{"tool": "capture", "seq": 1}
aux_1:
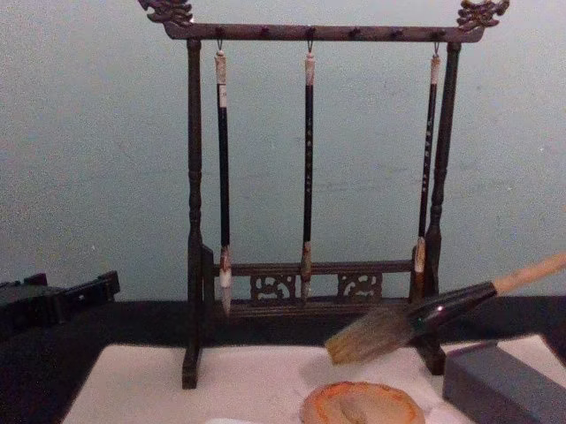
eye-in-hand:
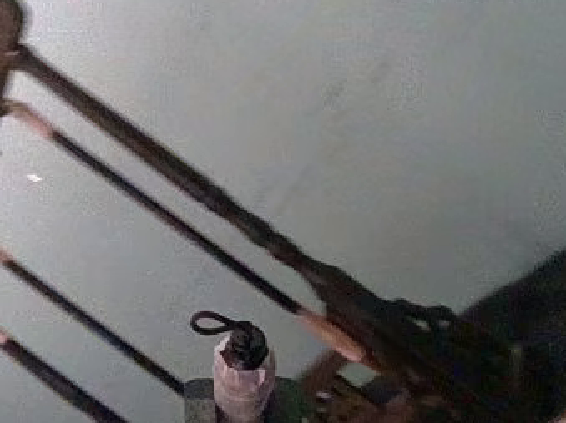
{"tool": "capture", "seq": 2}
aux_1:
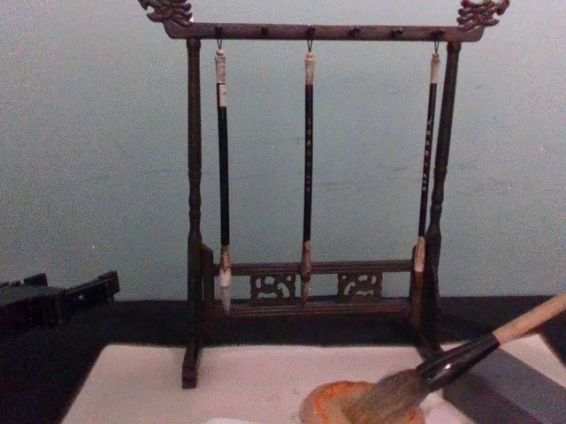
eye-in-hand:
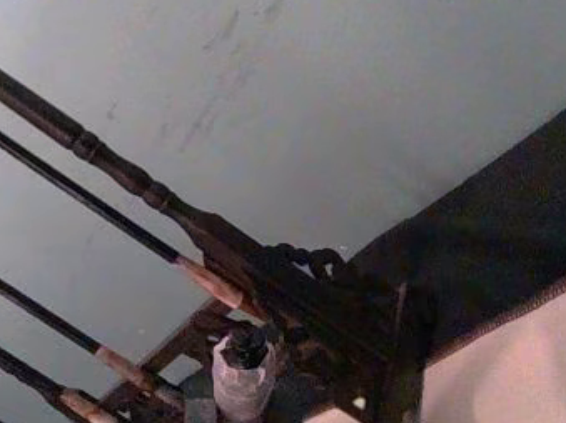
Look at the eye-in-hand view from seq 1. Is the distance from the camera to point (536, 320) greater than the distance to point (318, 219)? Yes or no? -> no
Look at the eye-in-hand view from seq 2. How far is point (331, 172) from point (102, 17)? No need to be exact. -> 8 in
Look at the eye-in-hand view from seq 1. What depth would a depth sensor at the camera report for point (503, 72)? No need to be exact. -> 16 in
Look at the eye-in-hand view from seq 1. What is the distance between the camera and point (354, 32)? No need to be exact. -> 16 in
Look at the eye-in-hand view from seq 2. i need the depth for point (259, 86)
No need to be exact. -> 17 in
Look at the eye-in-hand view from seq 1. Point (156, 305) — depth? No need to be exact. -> 26 in
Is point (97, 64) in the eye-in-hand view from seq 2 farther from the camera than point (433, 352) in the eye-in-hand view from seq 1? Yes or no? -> yes
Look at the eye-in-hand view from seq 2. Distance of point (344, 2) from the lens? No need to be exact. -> 15 in
